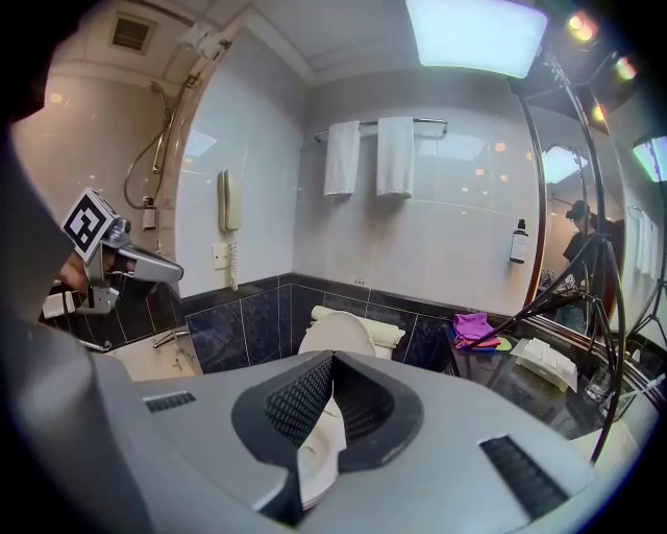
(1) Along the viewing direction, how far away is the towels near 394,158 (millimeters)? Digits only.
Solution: 499
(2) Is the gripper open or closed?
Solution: Open
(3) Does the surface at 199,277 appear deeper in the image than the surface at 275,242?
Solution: nope
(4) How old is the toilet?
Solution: The photo can't show how old the toilet is.
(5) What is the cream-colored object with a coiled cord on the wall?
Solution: A wall-mounted telephone
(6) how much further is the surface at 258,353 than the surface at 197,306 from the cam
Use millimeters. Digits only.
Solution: 303
